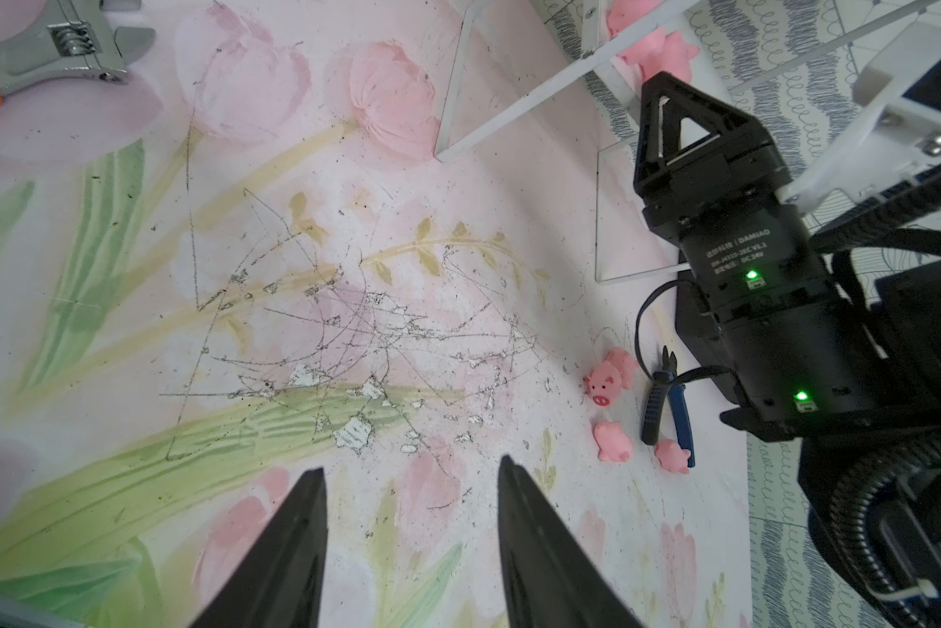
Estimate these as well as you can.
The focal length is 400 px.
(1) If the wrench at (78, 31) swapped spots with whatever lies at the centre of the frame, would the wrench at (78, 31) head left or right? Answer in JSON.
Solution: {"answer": "right"}
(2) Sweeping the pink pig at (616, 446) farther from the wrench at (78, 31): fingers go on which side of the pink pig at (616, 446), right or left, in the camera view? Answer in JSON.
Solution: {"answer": "left"}
